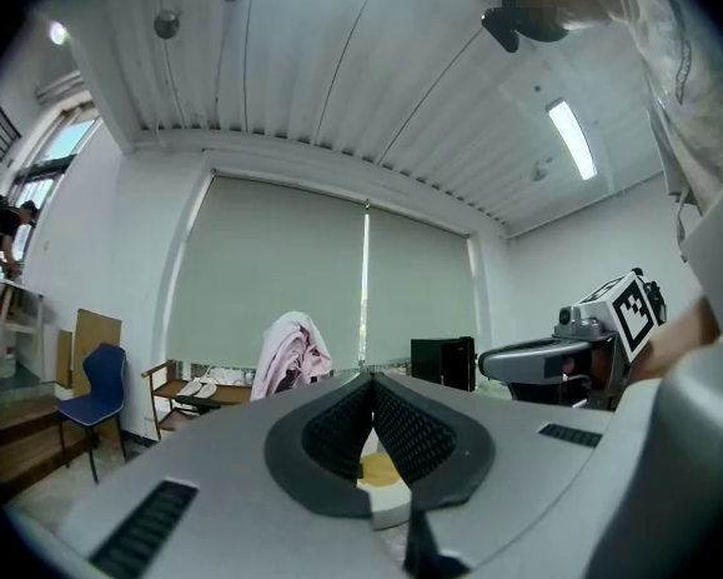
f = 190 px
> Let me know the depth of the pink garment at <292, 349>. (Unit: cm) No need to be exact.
62
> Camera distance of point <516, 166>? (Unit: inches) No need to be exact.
64
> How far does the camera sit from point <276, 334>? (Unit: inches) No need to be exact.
24
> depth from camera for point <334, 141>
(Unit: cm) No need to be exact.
166
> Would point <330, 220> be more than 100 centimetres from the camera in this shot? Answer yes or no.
Yes.
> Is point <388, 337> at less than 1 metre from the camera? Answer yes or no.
No.
